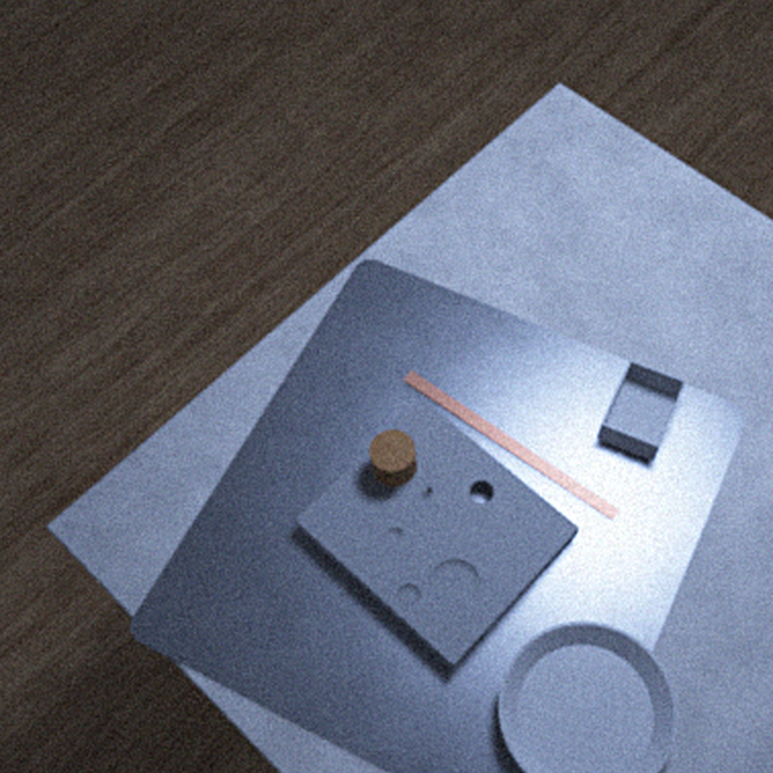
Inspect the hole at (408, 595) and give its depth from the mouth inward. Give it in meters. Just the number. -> 0.003
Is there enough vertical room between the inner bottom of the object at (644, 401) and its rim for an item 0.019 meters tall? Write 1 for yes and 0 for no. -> 1
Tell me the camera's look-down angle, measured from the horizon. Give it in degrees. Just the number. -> 61
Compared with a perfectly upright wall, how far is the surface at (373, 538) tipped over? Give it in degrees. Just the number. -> 90
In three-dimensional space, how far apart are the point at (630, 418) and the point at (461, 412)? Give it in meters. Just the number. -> 0.163
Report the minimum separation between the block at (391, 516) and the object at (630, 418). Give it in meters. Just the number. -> 0.088
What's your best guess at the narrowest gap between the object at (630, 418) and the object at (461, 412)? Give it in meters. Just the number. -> 0.049
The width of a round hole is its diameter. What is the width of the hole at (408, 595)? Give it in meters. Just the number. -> 0.021
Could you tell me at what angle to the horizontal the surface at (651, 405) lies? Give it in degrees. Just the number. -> 0
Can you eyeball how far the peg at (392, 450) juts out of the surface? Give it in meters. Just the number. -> 0.036
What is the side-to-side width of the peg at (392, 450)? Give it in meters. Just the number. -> 0.041
